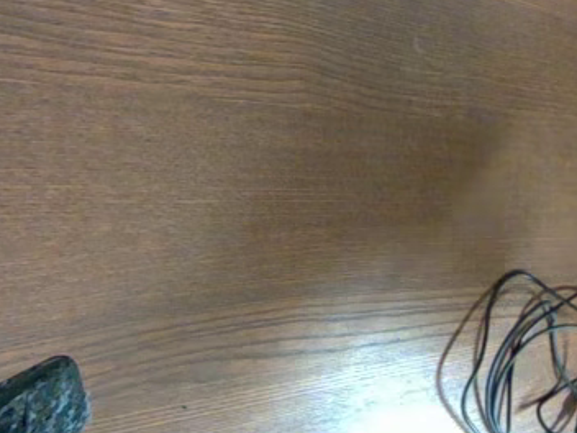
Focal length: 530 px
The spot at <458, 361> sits forty-two centimetres from the camera.
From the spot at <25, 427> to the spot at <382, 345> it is thirty-two centimetres.
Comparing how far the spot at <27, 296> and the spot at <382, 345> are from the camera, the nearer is the spot at <27, 296>.
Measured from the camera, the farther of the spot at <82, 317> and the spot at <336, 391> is the spot at <336, 391>.
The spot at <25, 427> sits eight centimetres from the camera.
